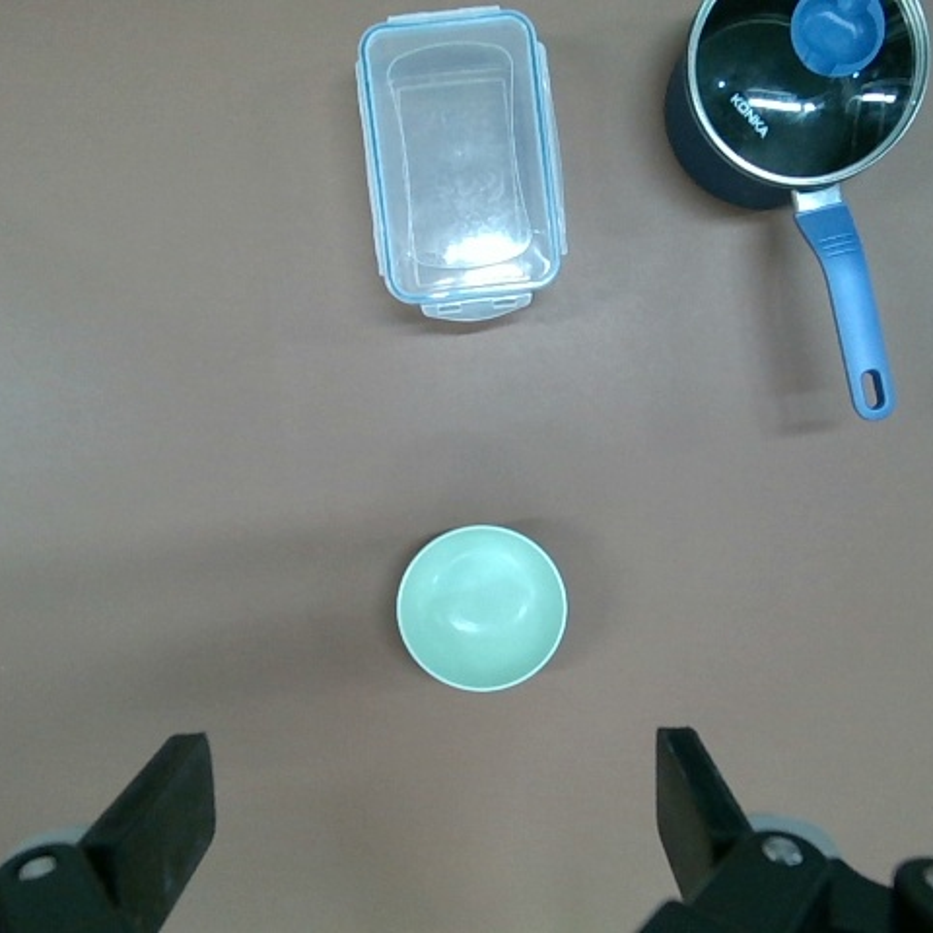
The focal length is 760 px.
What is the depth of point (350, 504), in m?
0.638
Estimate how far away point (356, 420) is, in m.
0.632
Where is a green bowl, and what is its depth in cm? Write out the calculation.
Position in the image: (483, 593)
Opposite edges: (397, 608), (566, 608)
Size in pixels = 566 - 397 = 169 px
Physical size: about 13.7 cm
Depth = focal length * physical size / size in pixels = 760 * 13.7 / 169 = 61.6 cm
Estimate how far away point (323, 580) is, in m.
0.644
